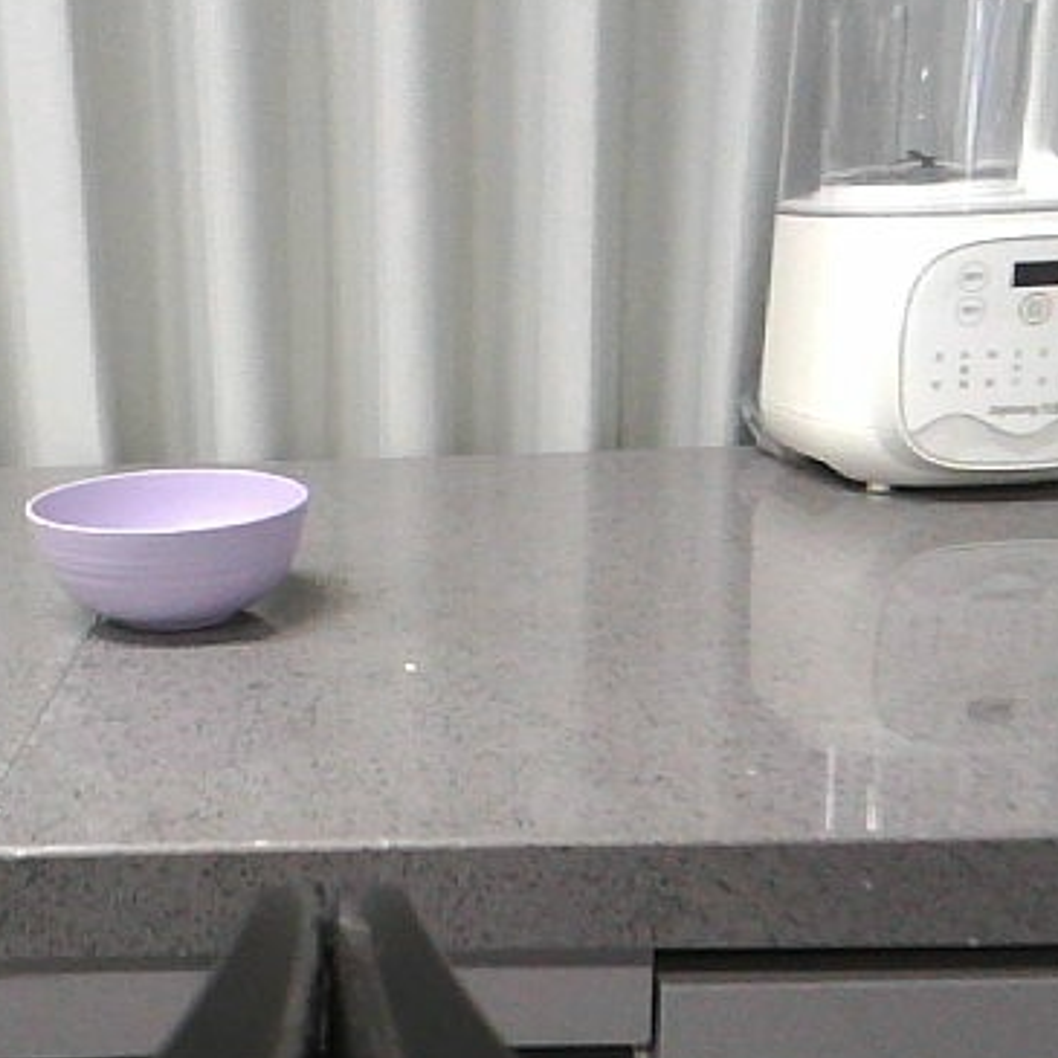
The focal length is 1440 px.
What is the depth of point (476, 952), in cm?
47.3
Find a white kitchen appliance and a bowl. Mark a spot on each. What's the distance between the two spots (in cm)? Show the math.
White kitchen appliance: at (963, 273), depth ≈ 80.5 cm
Bowl: at (166, 546), depth ≈ 61.9 cm
Offset across the image ≈ 45.2 cm
Depth offset = 80.5 − 61.9 = 18.6 cm
Total distance = √(offset across the image² + depth offset²) = √(45.2² + 18.6²) = 48.9 cm
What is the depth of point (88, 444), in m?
1.073
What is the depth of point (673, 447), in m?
1.055
